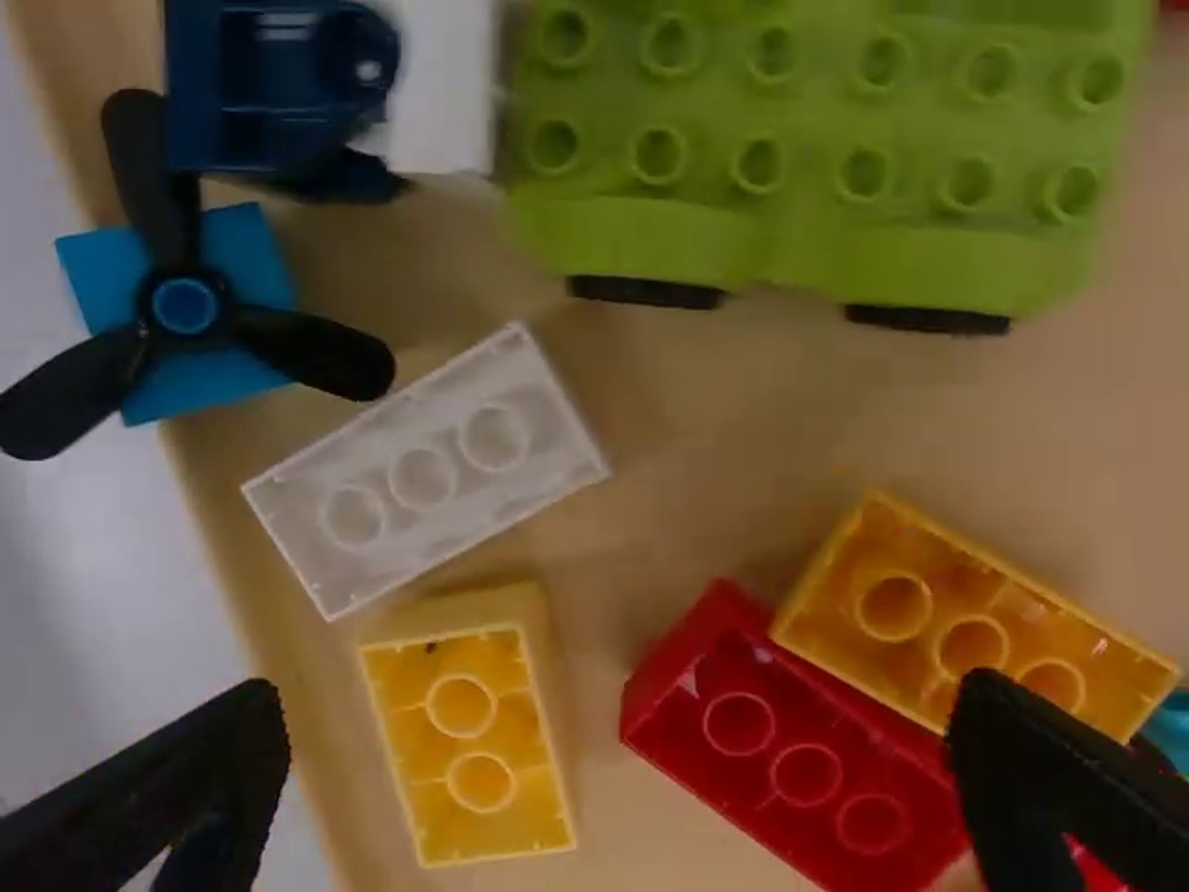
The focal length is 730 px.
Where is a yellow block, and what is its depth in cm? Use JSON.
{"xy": [461, 723], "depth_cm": 14.3}
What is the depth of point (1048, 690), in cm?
13.2
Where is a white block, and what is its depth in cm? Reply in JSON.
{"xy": [428, 472], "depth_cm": 14.6}
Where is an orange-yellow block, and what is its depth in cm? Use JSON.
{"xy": [978, 621], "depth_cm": 13.3}
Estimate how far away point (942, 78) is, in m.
0.114
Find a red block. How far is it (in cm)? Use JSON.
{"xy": [801, 755], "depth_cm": 13.8}
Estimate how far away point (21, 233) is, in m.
0.150
